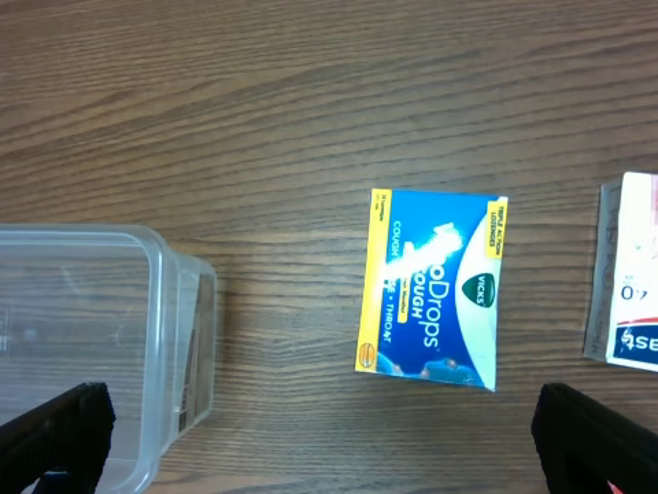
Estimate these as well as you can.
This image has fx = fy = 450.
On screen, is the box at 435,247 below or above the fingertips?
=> Above.
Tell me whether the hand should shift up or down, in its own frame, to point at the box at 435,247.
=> Down.
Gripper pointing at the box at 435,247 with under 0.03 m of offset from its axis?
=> No.
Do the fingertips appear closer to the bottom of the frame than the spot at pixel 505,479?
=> No.
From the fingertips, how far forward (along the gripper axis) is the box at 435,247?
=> 6.7 in.
